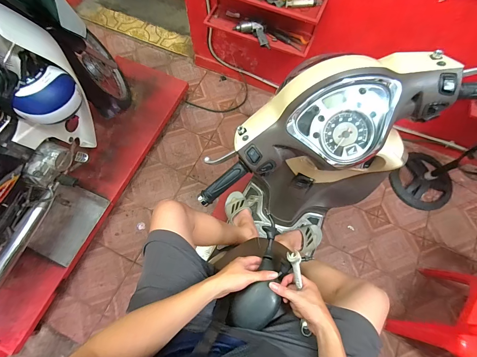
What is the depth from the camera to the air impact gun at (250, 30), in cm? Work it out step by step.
Edge pixels: (235, 26), (270, 47)
Actual size parallel to the image plane ≈ 21.9 cm
Size in pixels = √((270 - 235)² + (47 - 26)²) = 41 px
Focal length ≈ 250 px
Distance = focal length × actual size / size in pixels = 250 × 21.9 / 41 = 133.5 cm
